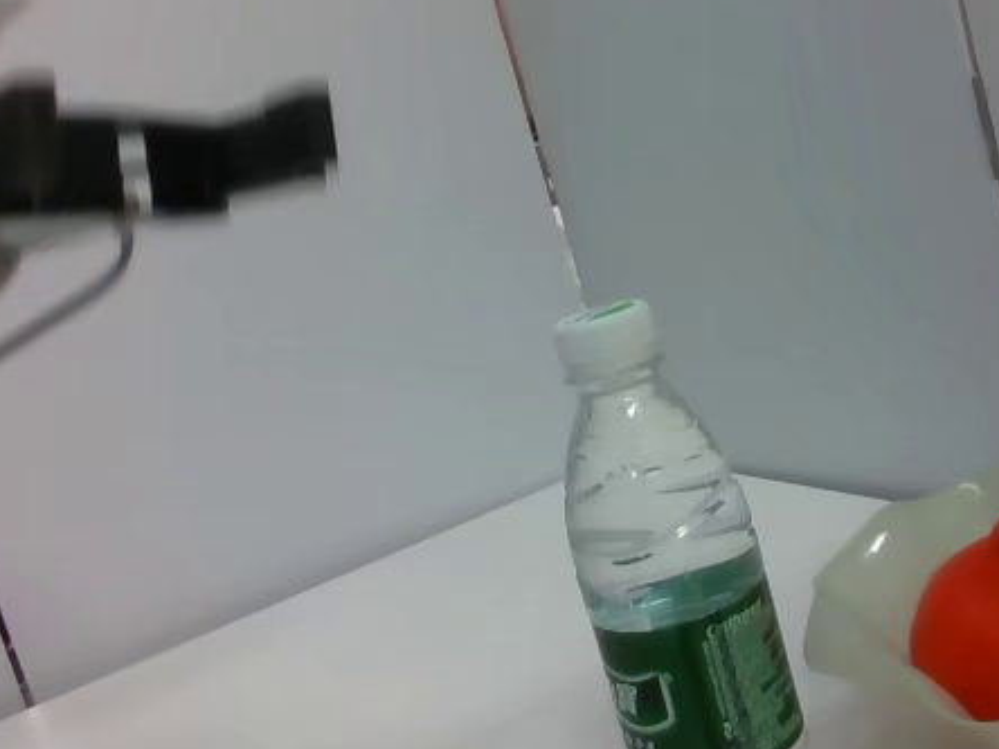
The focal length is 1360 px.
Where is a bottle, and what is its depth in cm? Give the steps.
Location: (658, 513)
Opposite edges: (583, 596), (759, 552)
Size in pixels = sqrt((759 - 583)**2 + (596 - 552)**2) = 181 px
True size ~ 5.8 cm
Distance from the camera = focal length * true size / size in pixels = 1360 * 5.8 / 181 = 43.6 cm
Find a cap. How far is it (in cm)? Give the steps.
Location: (601, 343)
Opposite edges: (559, 352), (653, 328)
Size in pixels = sqrt((653 - 559)**2 + (352 - 328)**2) = 97 px
True size ~ 3.1 cm
Distance from the camera = focal length * true size / size in pixels = 1360 * 3.1 / 97 = 43.5 cm
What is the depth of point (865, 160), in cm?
67.4
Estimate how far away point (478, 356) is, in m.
0.927
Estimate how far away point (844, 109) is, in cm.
67.5
